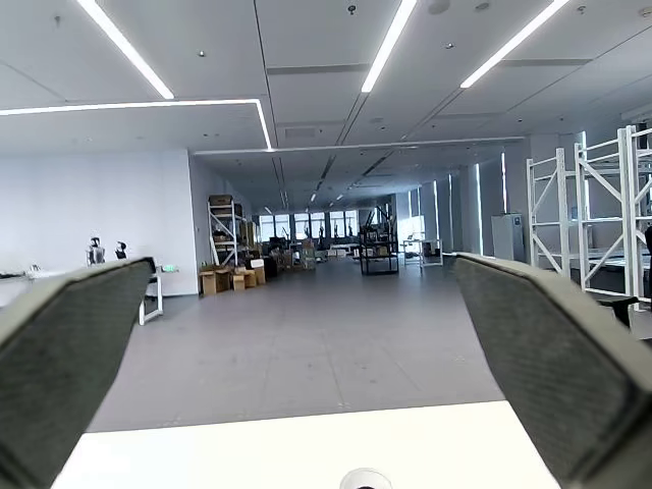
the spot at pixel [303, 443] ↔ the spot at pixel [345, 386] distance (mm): 1676
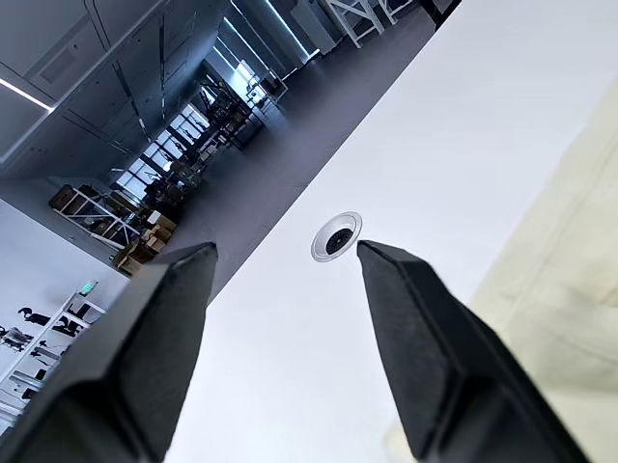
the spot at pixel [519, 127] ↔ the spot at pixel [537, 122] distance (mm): 12
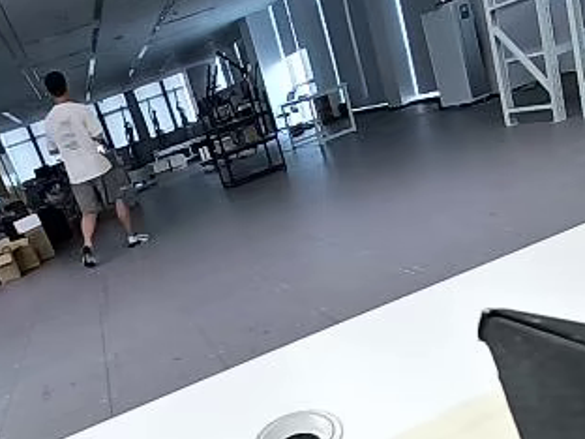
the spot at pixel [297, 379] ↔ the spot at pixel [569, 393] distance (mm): 441
